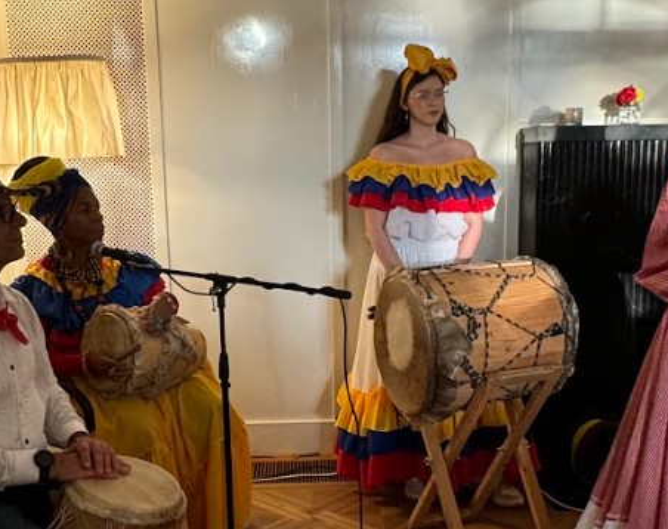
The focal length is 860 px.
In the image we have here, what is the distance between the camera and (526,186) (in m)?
3.54

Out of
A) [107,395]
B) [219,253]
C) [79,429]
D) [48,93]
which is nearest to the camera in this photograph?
[79,429]

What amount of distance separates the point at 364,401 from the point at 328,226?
2.57ft

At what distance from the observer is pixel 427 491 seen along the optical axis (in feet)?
9.80

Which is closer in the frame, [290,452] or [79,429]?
[79,429]

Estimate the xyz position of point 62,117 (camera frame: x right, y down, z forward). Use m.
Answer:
(-0.97, -0.52, 3.08)

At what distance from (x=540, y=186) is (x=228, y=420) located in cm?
168

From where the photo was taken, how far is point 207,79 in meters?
3.55

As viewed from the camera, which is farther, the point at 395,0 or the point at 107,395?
the point at 395,0

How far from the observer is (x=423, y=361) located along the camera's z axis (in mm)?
2368

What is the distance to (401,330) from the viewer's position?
2.48m

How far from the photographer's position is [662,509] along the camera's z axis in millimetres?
2141

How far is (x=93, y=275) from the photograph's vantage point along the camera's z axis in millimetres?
2656

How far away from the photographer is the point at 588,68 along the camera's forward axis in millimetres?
3601

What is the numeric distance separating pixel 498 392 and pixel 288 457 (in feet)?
4.92

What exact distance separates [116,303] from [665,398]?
1.59 m

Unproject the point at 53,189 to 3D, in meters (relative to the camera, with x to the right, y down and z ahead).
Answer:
(-0.81, -0.21, 2.50)

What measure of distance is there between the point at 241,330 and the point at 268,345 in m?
0.13

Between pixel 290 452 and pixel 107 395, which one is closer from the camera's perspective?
pixel 107 395

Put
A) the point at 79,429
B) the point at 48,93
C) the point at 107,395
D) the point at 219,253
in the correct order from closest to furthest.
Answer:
the point at 79,429 < the point at 107,395 < the point at 48,93 < the point at 219,253

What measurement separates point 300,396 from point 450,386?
59.1 inches

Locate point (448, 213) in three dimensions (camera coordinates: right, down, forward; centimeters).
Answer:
(41, -18, 317)

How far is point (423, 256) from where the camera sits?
10.4ft
